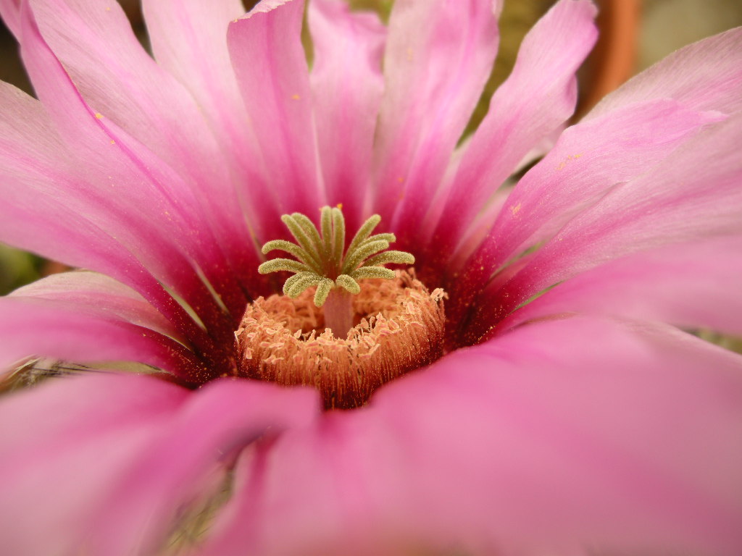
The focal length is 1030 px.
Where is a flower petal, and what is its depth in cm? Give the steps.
Pixel: (134, 184)
Edge pixels: (23, 40), (237, 318)
Apparent size = sqrt((237 - 23)**2 + (318 - 40)**2) = 351 px
Real size ~ 3.2 cm
Depth = focal length * real size / apparent size = 1030 * 3.2 / 351 = 9.4 cm
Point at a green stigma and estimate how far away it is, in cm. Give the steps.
Pixel: (330, 254)
Edge pixels: (259, 266), (410, 254)
Apparent size = sqrt((410 - 259)**2 + (266 - 254)**2) = 151 px
Real size ~ 1.5 cm
Depth = focal length * real size / apparent size = 1030 * 1.5 / 151 = 10.2 cm
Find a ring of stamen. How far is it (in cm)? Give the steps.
Pixel: (351, 358)
Edge pixels: (238, 355), (444, 324)
Apparent size = sqrt((444 - 238)**2 + (355 - 324)**2) = 208 px
Real size ~ 2.0 cm
Depth = focal length * real size / apparent size = 1030 * 2.0 / 208 = 9.9 cm
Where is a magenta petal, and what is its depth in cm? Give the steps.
Pixel: (585, 173)
Edge pixels: (469, 277), (681, 106)
Apparent size = sqrt((681 - 469)**2 + (277 - 106)**2) = 272 px
Real size ~ 2.4 cm
Depth = focal length * real size / apparent size = 1030 * 2.4 / 272 = 9.1 cm
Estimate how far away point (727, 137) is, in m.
0.083
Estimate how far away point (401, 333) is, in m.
0.100
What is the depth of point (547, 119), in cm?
9.9
